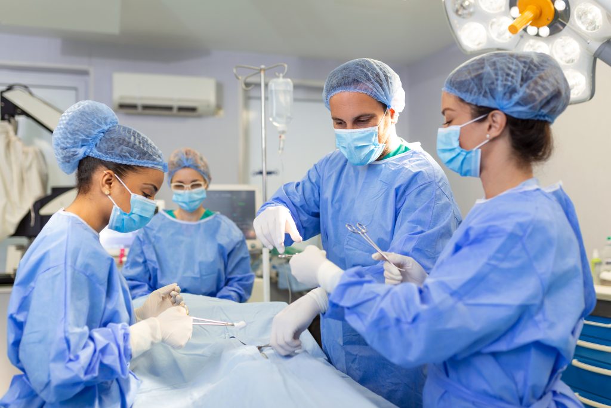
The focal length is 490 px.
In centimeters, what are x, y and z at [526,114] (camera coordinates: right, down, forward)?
(45, -18, 101)

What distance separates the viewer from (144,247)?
8.32 ft

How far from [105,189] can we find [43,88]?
10.6ft

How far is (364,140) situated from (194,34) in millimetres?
2859

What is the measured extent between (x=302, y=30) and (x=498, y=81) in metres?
3.09

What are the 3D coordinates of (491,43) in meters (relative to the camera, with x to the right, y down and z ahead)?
(0.57, -0.49, 1.51)

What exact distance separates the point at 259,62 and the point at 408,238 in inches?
137

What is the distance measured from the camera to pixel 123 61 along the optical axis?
13.5 feet

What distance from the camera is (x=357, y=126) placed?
1530 mm

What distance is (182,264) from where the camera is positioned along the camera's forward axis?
2488 millimetres

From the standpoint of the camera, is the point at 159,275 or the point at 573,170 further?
the point at 573,170

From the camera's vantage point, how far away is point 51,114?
3414 millimetres

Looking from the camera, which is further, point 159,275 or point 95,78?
point 95,78

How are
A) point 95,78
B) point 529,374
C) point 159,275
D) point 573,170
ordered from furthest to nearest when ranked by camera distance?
point 95,78, point 573,170, point 159,275, point 529,374

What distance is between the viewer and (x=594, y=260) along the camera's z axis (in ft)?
8.33

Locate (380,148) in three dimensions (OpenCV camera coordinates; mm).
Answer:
(232, -172, 1530)

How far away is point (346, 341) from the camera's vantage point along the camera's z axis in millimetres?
1477

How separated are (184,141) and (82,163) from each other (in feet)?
9.77

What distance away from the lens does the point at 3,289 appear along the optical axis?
309 centimetres

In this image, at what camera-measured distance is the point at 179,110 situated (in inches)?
162

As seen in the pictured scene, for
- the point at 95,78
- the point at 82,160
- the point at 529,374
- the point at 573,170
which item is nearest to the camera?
the point at 529,374

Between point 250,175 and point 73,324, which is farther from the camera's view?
point 250,175

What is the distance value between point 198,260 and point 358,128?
1.32 m
